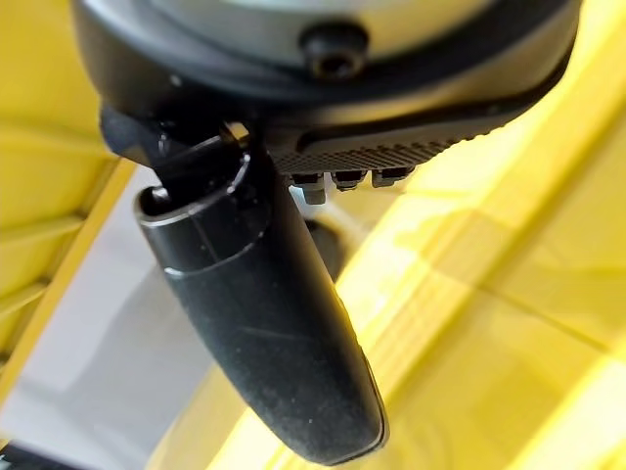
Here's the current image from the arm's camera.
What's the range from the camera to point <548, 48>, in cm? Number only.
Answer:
4.7
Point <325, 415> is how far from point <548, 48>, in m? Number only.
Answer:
0.087
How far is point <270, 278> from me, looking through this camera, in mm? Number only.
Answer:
61
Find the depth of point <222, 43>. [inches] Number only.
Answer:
1.7
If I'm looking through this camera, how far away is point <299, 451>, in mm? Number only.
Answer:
82
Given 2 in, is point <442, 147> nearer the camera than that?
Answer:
No.
